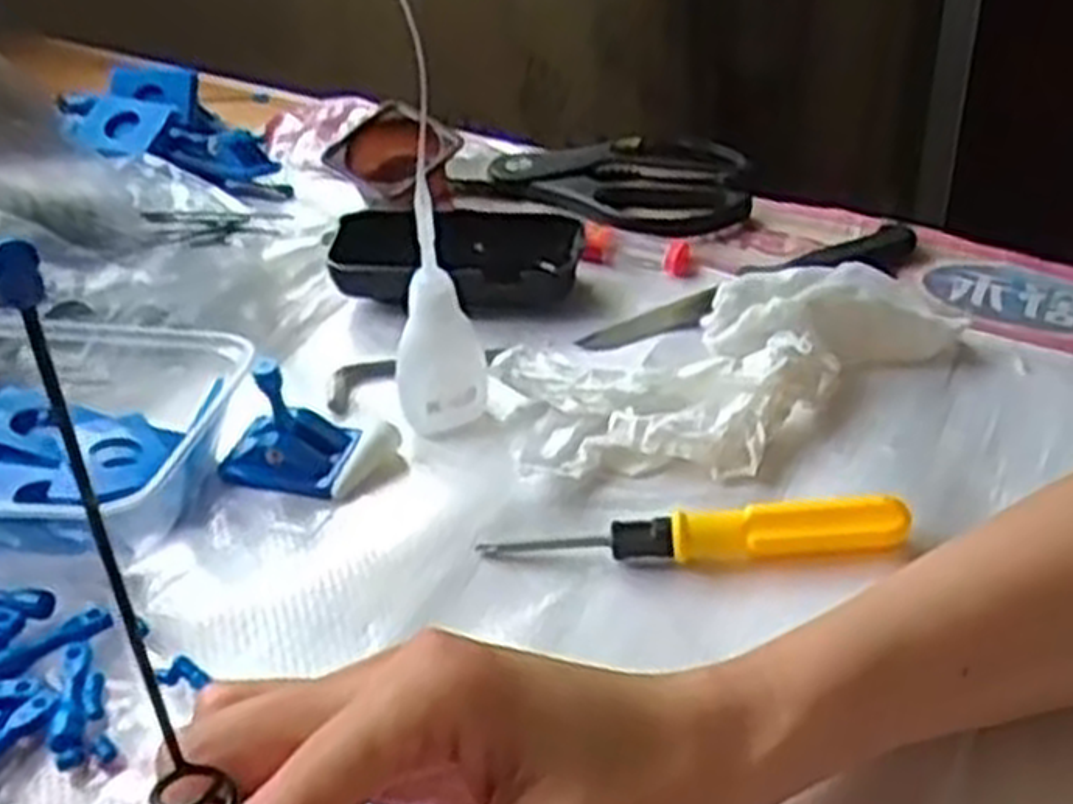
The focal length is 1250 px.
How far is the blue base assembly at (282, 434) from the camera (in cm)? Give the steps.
Endpoints: (276, 363), (232, 485)
Physical span ≈ 4.6 cm
Span in the image = √((276 - 232)² + (485 - 363)²) = 130 px
Depth = focal length · physical span / span in the image = 1250 · 4.6 / 130 = 44.2 cm
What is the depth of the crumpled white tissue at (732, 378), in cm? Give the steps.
Endpoints: (515, 460), (961, 317)
Physical span ≈ 18.4 cm
Span in the image = √((961 - 515)² + (460 - 317)²) = 468 px
Depth = focal length · physical span / span in the image = 1250 · 18.4 / 468 = 49.1 cm
